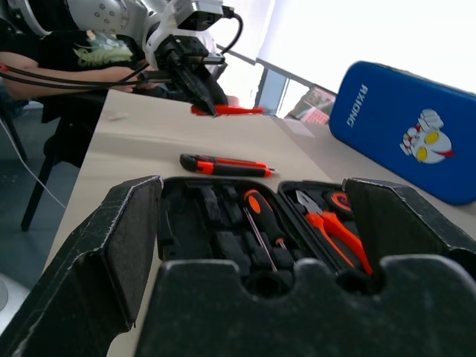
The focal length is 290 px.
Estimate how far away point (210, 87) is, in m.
0.36
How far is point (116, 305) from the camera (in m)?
0.06
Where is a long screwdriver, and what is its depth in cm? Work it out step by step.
Position in the image: (263, 216)
Opposite edges: (256, 225), (274, 215)
Span in the image = √((274 − 256)² + (225 − 215)²) = 21 px
Actual span ≈ 2.3 cm
Depth = focal length × actual span / span in the image = 290 × 2.3 / 21 = 31.8 cm
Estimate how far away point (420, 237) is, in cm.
6.3
